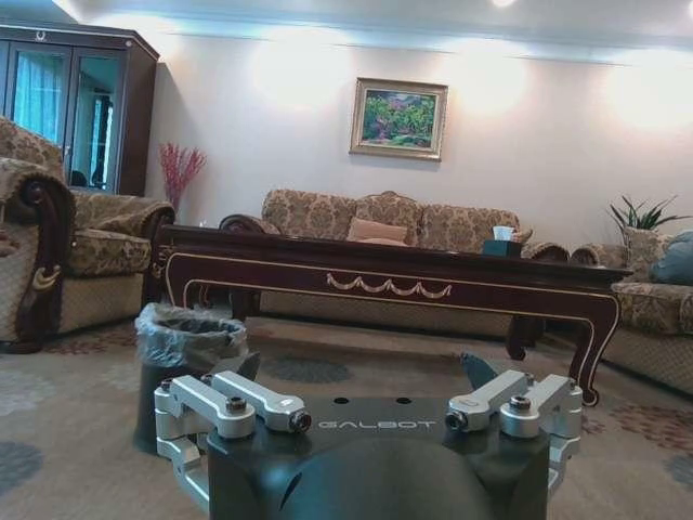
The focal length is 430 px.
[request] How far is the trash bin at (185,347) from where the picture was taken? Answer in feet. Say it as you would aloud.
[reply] Three feet.
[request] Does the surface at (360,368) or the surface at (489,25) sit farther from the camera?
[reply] The surface at (489,25).
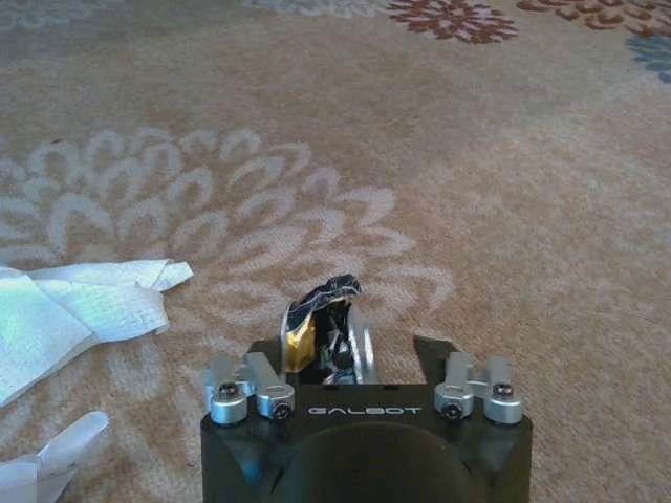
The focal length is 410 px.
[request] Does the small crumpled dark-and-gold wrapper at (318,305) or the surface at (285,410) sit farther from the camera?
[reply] The small crumpled dark-and-gold wrapper at (318,305).
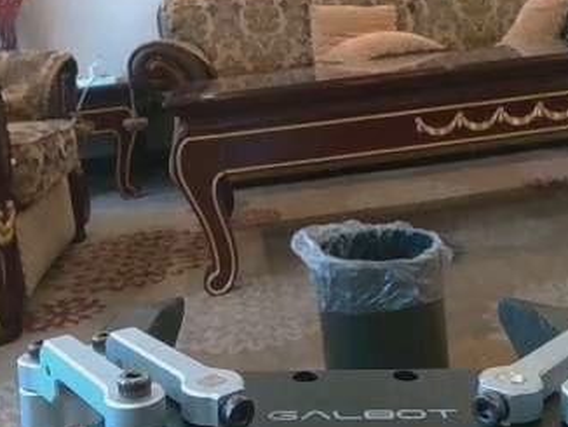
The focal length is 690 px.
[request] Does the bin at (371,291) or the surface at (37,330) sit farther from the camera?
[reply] The surface at (37,330).
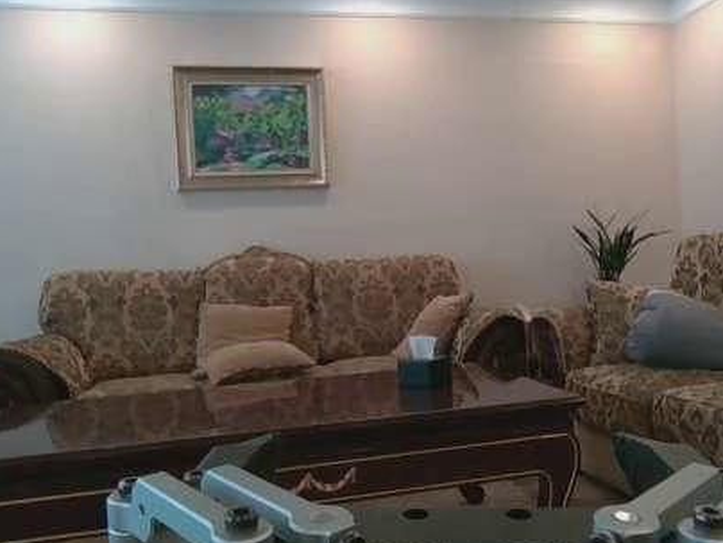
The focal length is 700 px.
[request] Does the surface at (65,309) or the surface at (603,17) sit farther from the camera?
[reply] The surface at (603,17).
